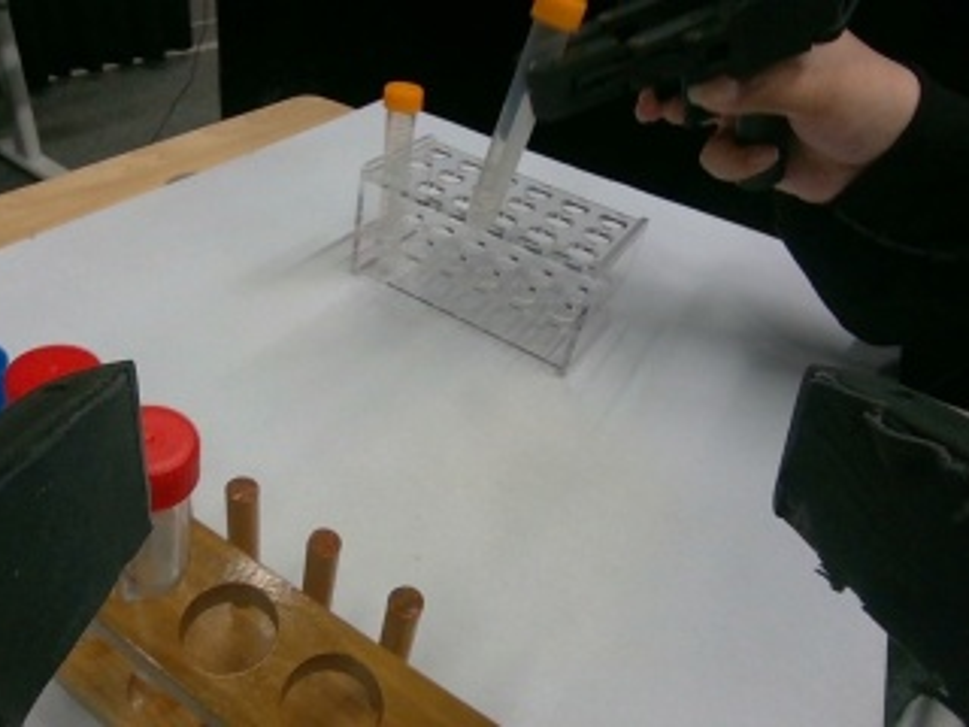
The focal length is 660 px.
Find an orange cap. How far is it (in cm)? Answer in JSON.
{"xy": [401, 95], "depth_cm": 35.6}
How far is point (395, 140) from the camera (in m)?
0.37
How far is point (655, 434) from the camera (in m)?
0.35
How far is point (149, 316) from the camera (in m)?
0.37
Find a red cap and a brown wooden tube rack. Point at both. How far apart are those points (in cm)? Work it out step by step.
Red cap: at (171, 431), depth ≈ 13.7 cm
Brown wooden tube rack: at (228, 652), depth ≈ 16.1 cm
Offset in the image plane ≈ 5.7 cm
Depth offset = 16.1 - 13.7 = 2.4 cm
Distance = √(offset in the image plane² + depth offset²) = √(5.7² + 2.4²) = 6.2 cm
